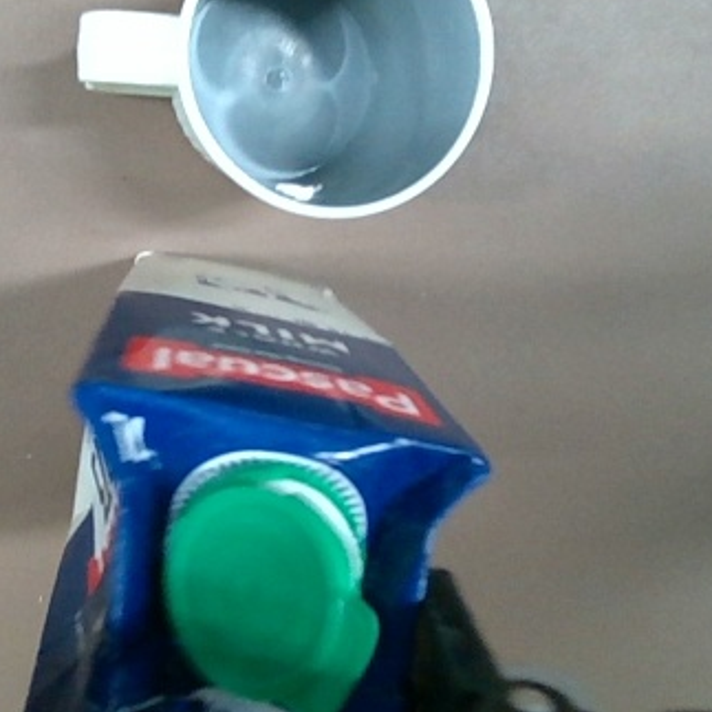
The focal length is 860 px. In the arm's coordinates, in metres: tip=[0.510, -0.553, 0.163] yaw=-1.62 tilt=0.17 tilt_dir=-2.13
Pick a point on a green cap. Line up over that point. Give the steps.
Green cap: at (265, 594)
Spot straight below the gripper: (195, 625)
Offset right in the picture ≈ 0.009 m
Offset up in the picture ≈ 0.023 m
Picture right, in the arm's axes = (cos(yaw), sin(yaw)) = (cos(-1.62), sin(-1.62)) = (-0.049, -0.999)
Picture up, in the arm's axes = (-sin(yaw), cos(yaw)) = (0.999, -0.049)
Move = offset right × picture right + offset up × picture up = 0.009 × (-0.049, -0.999) + 0.023 × (0.999, -0.049) = (0.023, -0.010) m
Target = tip + move = (0.510, -0.553) + (0.023, -0.010) = (0.533, -0.563) m
Distance to move = √(0.023² + (-0.010)²) = 0.025 m
Lined up before moving (within 0.02 m)? 0.025 ≥ 0.02, so no
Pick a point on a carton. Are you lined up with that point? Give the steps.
Carton: at (265, 404)
Spot straight below the gripper: (195, 625)
Offset right in the picture ≈ 0.013 m
Offset up in the picture ≈ 0.048 m
Picture right, in the arm's axes = (cos(yaw), sin(yaw)) = (cos(-1.62), sin(-1.62)) = (-0.049, -0.999)
Picture up, in the arm's axes = (-sin(yaw), cos(yaw)) = (0.999, -0.049)
Move = offset right × picture right + offset up × picture up = 0.013 × (-0.049, -0.999) + 0.048 × (0.999, -0.049) = (0.047, -0.015) m
Target = tip + move = (0.510, -0.553) + (0.047, -0.015) = (0.557, -0.568) m
Distance to move = √(0.047² + (-0.015)²) = 0.049 m
Lined up (within 0.02 m)? 0.049 ≥ 0.02, so no
